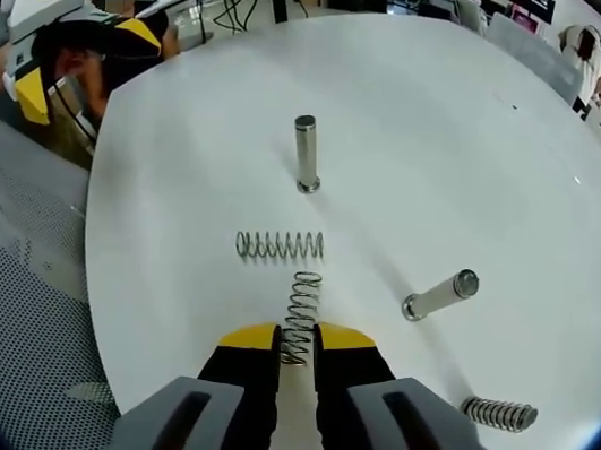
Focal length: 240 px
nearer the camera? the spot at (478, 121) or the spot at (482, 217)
The spot at (482, 217), by the look of it.
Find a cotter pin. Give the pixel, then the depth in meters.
The camera can't see the cotter pin from here.
